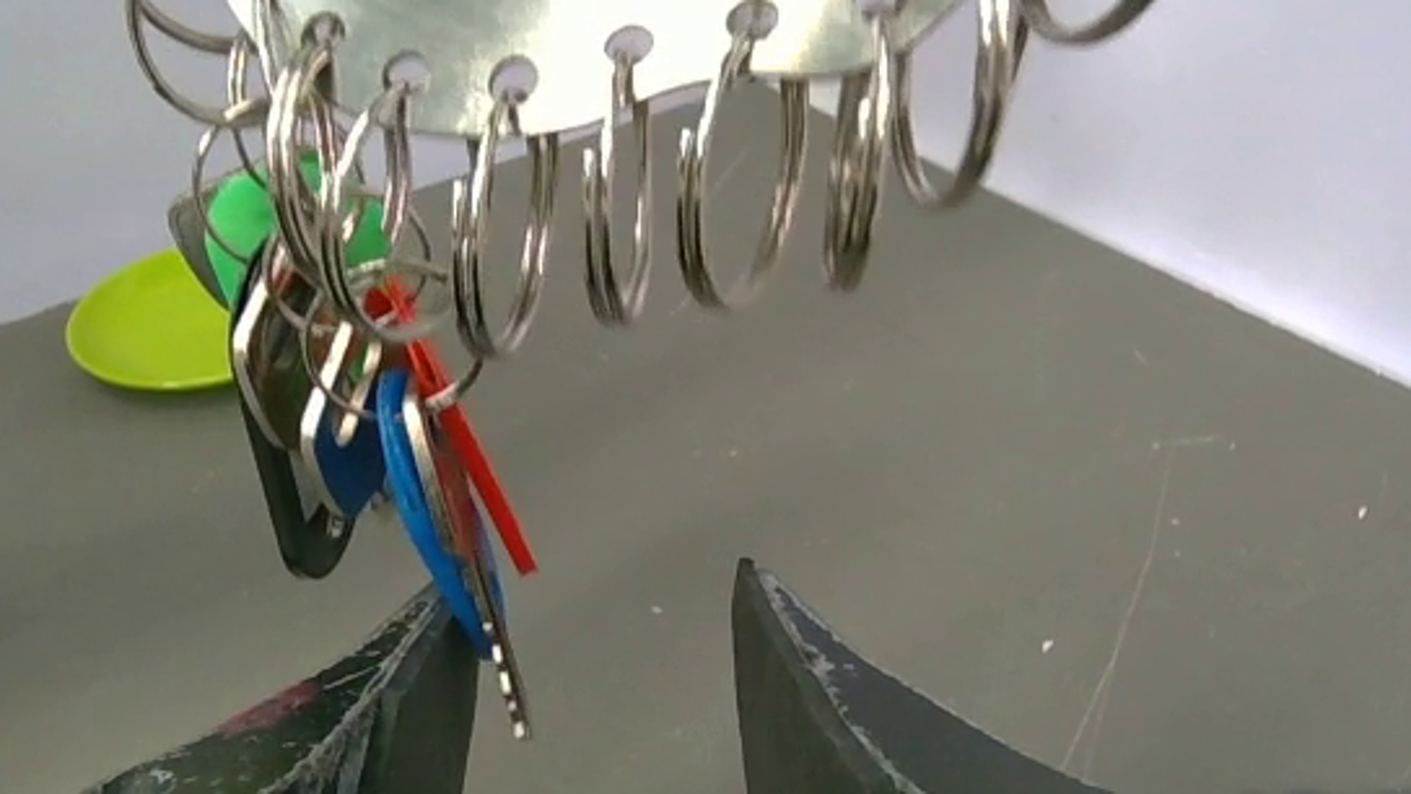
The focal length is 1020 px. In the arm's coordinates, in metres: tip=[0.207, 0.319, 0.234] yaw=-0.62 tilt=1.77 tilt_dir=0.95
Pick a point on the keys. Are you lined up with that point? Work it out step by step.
Keys: at (426, 499)
Going straight down, the gripper lands: below the image
Offset right in the image ≈ -0.019 m
Offset up in the image ≈ -0.020 m (measured parallel to the ground, though from here the point appears above the landing spot)
Image right, in the arm's axes = (cos(yaw), sin(yaw)) = (cos(-0.62), sin(-0.62)) = (0.814, -0.581)
Image up, in the arm's axes = (-sin(yaw), cos(yaw)) = (0.581, 0.814)
Move = offset right × image right + offset up × image up = -0.019 × (0.814, -0.581) + (-0.020) × (0.581, 0.814) = (-0.027, -0.005) m
Goal = tip + move = (0.207, 0.319) + (-0.027, -0.005) = (0.180, 0.314) m
Distance to move = √((-0.027)² + (-0.005)²) = 0.027 m
Lined up (within 0.02 m)? 0.027 ≥ 0.02, so no
